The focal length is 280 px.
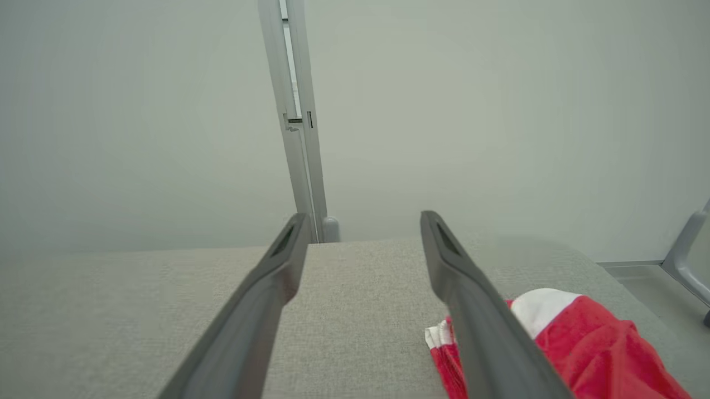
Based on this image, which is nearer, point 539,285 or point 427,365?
point 427,365

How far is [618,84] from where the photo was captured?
1.748ft

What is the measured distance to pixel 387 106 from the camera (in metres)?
0.57

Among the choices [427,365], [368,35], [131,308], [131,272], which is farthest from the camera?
[368,35]

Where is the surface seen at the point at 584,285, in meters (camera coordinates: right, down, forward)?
(0.272, 0.102, 0.317)

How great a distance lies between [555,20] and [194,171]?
2.640 ft

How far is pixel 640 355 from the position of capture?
0.19 meters

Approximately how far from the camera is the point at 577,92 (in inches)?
21.46

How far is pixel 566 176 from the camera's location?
0.63 m

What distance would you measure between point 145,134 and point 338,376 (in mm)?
651

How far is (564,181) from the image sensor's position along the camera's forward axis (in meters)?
0.63

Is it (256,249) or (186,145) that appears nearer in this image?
(256,249)

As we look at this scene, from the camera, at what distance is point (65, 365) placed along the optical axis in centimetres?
23.5

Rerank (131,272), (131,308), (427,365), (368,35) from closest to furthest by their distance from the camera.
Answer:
(427,365) < (131,308) < (131,272) < (368,35)

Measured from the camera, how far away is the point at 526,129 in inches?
22.93

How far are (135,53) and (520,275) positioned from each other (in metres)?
0.76

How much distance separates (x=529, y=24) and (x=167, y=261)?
2.394 ft

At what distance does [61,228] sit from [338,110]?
0.82 meters

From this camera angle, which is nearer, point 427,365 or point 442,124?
point 427,365

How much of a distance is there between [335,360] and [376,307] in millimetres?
70

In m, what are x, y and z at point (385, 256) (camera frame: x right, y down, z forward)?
(0.041, 0.077, 0.375)

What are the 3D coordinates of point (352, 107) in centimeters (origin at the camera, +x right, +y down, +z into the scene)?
(-0.6, -19.2, 57.5)

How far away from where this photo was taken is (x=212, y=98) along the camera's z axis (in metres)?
0.56
